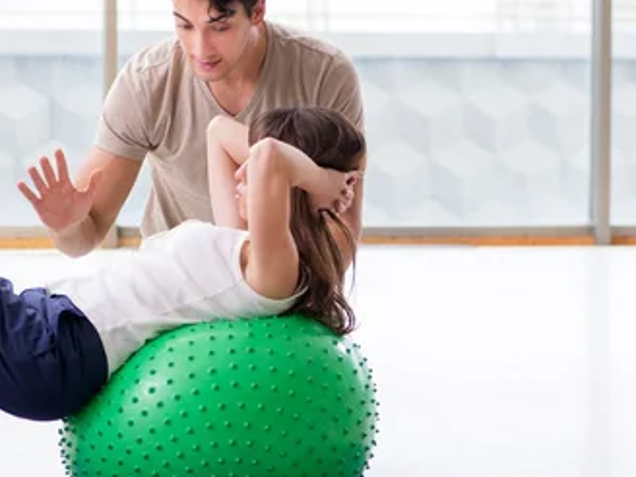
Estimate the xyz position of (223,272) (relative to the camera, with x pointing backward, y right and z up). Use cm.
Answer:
(-399, -14, -5)

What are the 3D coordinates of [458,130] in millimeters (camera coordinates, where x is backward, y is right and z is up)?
(-11293, 573, 439)

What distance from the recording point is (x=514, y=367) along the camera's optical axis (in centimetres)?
651

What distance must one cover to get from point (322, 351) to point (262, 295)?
12 cm

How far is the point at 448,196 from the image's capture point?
11316 millimetres

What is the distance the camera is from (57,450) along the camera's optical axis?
5.03 meters

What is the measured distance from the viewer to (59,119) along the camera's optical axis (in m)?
11.0

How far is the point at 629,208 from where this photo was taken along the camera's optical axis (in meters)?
11.4

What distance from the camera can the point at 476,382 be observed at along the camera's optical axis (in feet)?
20.3

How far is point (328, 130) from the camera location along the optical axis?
160 inches

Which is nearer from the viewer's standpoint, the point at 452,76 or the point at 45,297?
the point at 45,297

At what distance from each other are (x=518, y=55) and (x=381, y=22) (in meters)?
0.58

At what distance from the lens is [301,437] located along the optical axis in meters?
3.90

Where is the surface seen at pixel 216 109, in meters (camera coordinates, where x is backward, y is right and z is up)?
(-4.78, -0.18, 0.22)

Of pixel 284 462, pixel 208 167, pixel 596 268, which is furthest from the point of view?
pixel 596 268

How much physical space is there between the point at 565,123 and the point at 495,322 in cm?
374

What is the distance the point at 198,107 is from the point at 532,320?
10.0 feet

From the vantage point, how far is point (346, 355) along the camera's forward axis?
4.02 m

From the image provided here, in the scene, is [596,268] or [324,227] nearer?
[324,227]

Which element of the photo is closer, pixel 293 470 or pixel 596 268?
pixel 293 470

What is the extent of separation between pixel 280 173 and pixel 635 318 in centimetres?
403

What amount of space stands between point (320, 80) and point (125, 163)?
39 cm

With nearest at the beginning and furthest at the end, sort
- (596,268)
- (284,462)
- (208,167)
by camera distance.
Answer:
(284,462) → (208,167) → (596,268)
